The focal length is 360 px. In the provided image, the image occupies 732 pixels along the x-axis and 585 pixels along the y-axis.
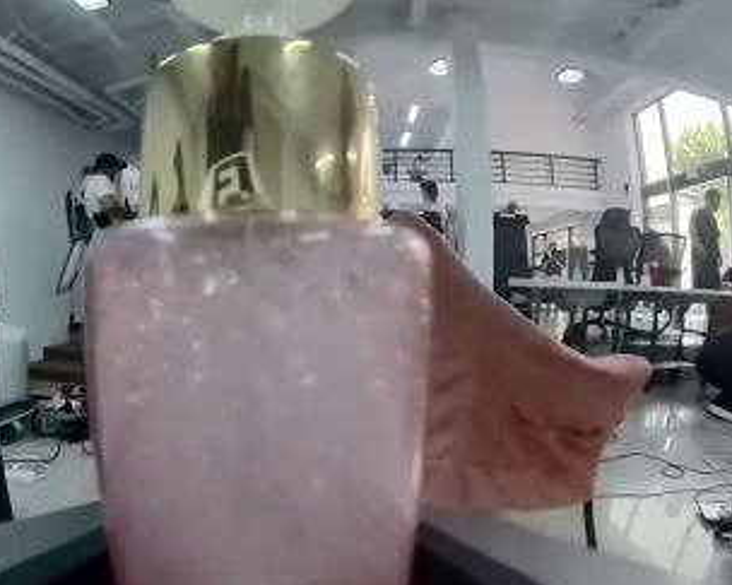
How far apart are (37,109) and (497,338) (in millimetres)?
4102

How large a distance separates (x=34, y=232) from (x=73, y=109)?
4.544 feet

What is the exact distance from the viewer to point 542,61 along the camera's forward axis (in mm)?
2828

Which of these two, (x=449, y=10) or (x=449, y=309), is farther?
(x=449, y=10)

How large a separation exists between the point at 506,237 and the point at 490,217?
0.364 m

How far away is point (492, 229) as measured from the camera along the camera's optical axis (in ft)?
8.703

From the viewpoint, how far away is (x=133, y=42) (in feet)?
7.810

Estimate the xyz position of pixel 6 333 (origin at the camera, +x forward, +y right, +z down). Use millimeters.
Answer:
(1693, -2421, 251)

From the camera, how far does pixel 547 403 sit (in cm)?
68.8

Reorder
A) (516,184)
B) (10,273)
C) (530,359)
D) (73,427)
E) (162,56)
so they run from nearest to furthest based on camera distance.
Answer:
(530,359)
(73,427)
(10,273)
(162,56)
(516,184)

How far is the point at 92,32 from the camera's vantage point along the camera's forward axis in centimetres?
209.7

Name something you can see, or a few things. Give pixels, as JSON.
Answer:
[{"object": "pink glittery bottle", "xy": [256, 432]}]

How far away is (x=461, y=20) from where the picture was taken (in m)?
2.618

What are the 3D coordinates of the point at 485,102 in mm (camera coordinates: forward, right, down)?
(2681, 958, -1454)

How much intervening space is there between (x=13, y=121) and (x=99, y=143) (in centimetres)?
124.5

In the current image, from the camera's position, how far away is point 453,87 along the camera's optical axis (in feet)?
8.783

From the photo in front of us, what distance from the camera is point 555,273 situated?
2.834 m

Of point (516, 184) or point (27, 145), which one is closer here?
point (27, 145)
